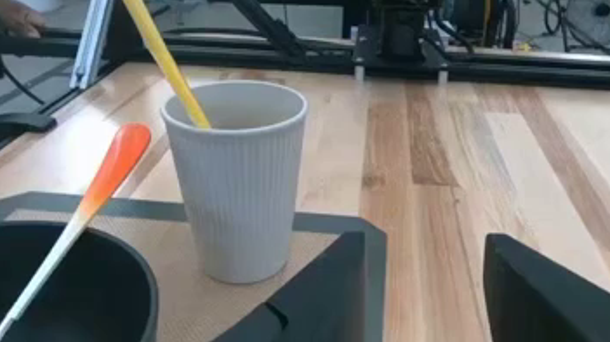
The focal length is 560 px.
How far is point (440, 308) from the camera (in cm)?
33.6
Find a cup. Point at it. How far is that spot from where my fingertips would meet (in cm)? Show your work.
Where the fingertips would meet: pixel (427, 256), depth ≈ 10.9 cm
Cup: pixel (238, 158), depth ≈ 29.3 cm
Forward = object depth − fingertip depth = 29.3 − 10.9 = 18.4 cm
Right of the fingertips ≈ -8.0 cm
Down from the fingertips ≈ -2.0 cm
Total distance = √(forward² + right² + down²) = √(18.4² + (-8.0)² + (-2.0)²) = 20.2 cm
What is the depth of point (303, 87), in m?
0.680
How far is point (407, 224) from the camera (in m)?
0.419
